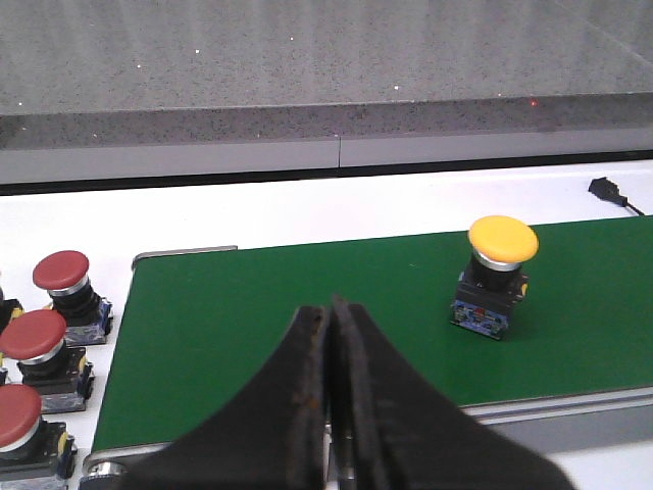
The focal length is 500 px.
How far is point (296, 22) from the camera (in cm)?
70.4
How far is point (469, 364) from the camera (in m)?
0.311
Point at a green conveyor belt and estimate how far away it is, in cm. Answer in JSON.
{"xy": [207, 315], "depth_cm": 34.0}
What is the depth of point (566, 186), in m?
0.571
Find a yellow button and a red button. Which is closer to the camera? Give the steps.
Yellow button: at (504, 239), depth ≈ 29.5 cm
Red button: at (62, 270), depth ≈ 36.4 cm
Comparison: 29.5 < 36.4
Closer: yellow button
